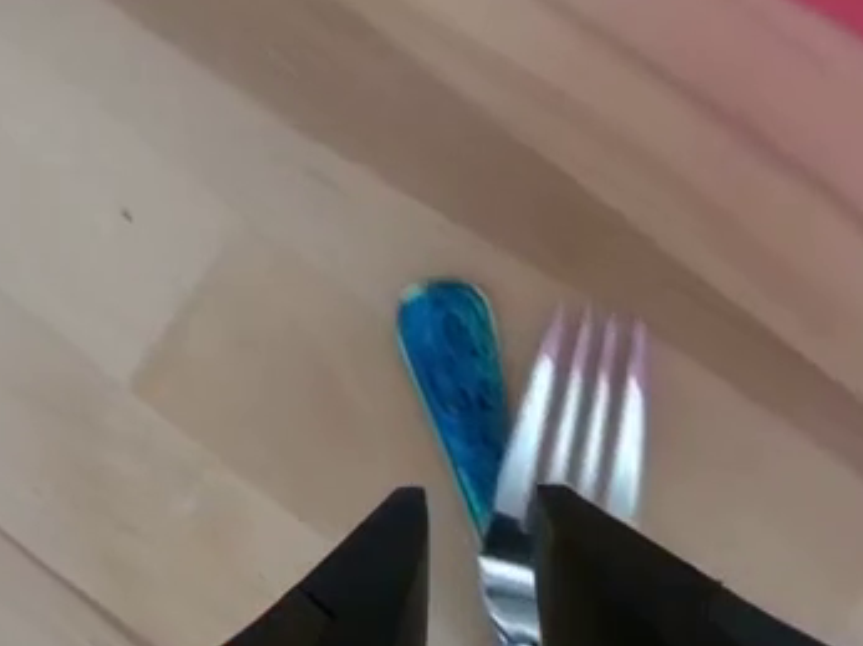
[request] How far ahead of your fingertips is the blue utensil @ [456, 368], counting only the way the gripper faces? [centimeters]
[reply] 5.7 cm.
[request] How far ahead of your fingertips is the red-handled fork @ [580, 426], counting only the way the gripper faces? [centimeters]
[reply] 5.1 cm.
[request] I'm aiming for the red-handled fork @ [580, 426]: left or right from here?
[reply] Right.
